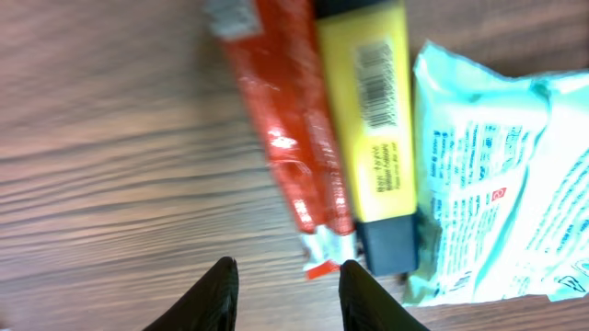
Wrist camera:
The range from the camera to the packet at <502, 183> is 10 cm.
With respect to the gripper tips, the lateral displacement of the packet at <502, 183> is 7 cm right.
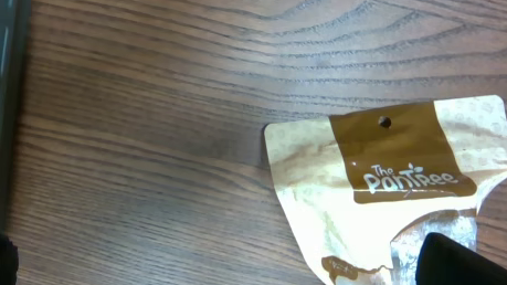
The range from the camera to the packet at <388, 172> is 21 cm.
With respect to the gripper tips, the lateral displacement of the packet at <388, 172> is 11 cm right.
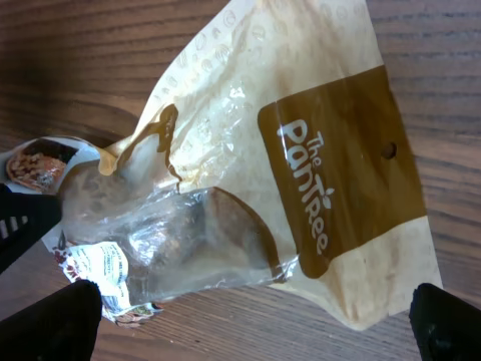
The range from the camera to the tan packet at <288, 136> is 12 cm.
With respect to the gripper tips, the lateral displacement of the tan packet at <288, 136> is 1 cm right.
